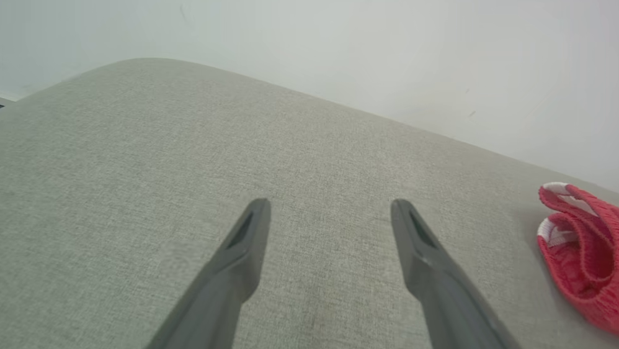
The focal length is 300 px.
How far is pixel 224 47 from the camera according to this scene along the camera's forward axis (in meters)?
0.59

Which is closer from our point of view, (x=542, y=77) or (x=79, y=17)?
(x=542, y=77)

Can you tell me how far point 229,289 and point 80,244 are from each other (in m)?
0.15

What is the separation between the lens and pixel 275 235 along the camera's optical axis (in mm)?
200

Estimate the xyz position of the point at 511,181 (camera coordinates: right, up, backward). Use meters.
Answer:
(0.236, -0.008, -0.335)

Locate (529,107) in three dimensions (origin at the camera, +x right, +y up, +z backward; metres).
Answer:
(0.424, 0.129, -0.558)

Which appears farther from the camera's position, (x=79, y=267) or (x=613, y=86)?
(x=613, y=86)

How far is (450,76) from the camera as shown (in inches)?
21.84

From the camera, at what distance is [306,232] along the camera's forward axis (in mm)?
207

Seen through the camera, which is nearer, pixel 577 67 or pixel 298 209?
pixel 298 209

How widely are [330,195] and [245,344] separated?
127 mm

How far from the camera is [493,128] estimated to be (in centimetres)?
58.9

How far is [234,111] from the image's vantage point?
324mm

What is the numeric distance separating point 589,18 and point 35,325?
2.496 feet

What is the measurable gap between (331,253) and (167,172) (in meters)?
0.14

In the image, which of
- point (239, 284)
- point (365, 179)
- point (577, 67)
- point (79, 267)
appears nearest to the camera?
point (239, 284)

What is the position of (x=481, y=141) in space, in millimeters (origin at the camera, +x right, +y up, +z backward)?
(357, 69, -604)

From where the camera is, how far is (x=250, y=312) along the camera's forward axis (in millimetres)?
160

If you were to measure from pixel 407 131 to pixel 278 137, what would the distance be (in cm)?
18.7

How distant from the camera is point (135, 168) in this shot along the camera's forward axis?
22.7 centimetres

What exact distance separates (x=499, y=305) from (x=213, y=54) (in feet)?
2.00

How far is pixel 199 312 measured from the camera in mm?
63

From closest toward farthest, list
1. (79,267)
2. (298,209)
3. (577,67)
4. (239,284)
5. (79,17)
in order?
(239,284)
(79,267)
(298,209)
(577,67)
(79,17)
